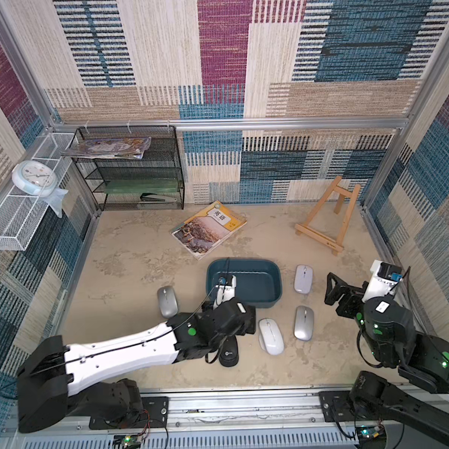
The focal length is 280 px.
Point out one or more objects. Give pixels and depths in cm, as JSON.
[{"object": "white round clock", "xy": [38, 179], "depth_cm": 76.6}, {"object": "black stapler on shelf", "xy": [145, 197], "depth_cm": 110.8}, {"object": "small wooden easel", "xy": [312, 234], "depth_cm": 106.5}, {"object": "magazine on shelf top", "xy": [131, 147], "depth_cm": 88.7}, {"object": "black wire mesh shelf", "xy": [153, 181], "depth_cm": 113.8}]
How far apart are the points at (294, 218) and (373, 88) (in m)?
0.521
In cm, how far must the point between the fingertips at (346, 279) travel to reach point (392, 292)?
13.8
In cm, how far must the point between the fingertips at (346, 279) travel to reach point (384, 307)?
20.1
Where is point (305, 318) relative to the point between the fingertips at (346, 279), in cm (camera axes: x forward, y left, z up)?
19.9, 3.8, -15.5
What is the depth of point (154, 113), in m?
0.937
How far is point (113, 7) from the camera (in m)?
0.708
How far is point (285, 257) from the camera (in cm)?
104.8
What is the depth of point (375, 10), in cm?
72.8
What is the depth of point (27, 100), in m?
0.847
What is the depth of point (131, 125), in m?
0.934
